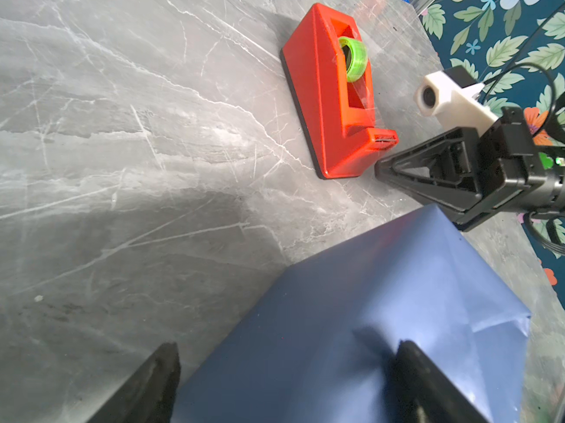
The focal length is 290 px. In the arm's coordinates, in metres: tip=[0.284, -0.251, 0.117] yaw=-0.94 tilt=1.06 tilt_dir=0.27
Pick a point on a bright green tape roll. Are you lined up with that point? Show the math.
Bright green tape roll: pixel (356, 61)
Spot straight below the gripper: (285, 361)
Error right in the picture ~ 0.100 m
Error up in the picture ~ 0.233 m
Picture right, in the arm's axes = (cos(yaw), sin(yaw)) = (cos(-0.94), sin(-0.94)) = (0.590, -0.808)
Picture up, in the arm's axes = (-sin(yaw), cos(yaw)) = (0.808, 0.590)
Move = error right * picture right + error up * picture up = 0.100 * (0.590, -0.808) + 0.233 * (0.808, 0.590) = (0.247, 0.057) m
Goal = tip + move = (0.284, -0.251) + (0.247, 0.057) = (0.531, -0.194) m
Length of the move = sqrt(0.247**2 + 0.057**2) = 0.253 m
Lined up (within 0.02 m)? 0.253 >= 0.02, so no
